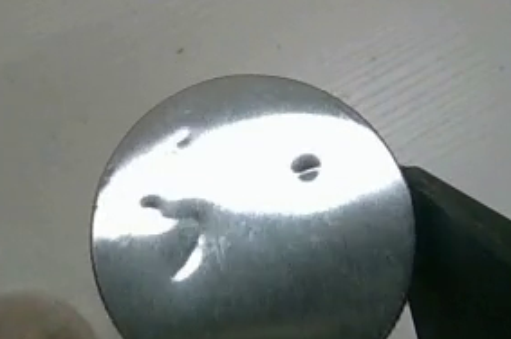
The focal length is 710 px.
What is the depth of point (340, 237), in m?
0.121
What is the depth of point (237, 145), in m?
0.126
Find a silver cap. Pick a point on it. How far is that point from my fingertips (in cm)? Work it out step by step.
Where the fingertips would meet: pixel (185, 188), depth ~ 14.9 cm
Silver cap: pixel (255, 215), depth ~ 12.2 cm
Forward = object depth - fingertip depth = 12.2 - 14.9 = -2.7 cm
Right of the fingertips ~ 1.3 cm
Down from the fingertips ~ 0.1 cm
Total distance = sqrt(forward**2 + right**2 + down**2) = sqrt((-2.7)**2 + 1.3**2 + 0.1**2) = 3.0 cm
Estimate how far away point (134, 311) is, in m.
0.121
